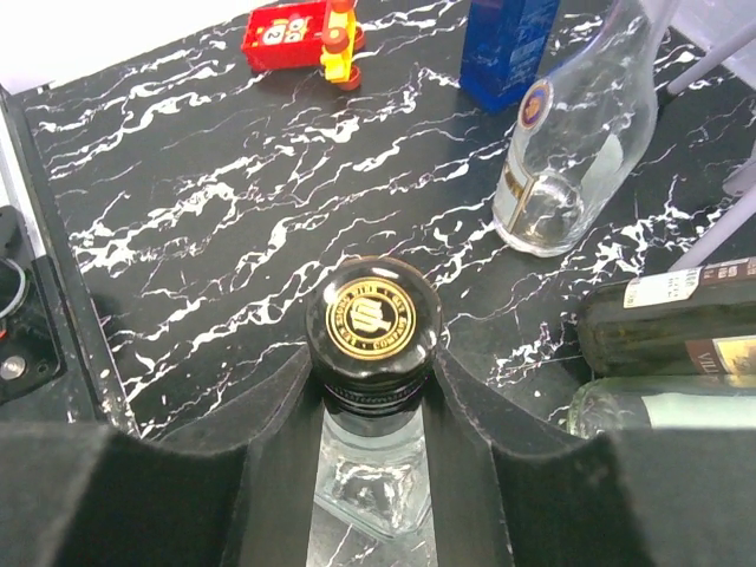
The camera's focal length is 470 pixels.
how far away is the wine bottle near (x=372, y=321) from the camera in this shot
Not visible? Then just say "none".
From where the picture was taken, the wine bottle near (x=372, y=321) is about 11.9 centimeters away.
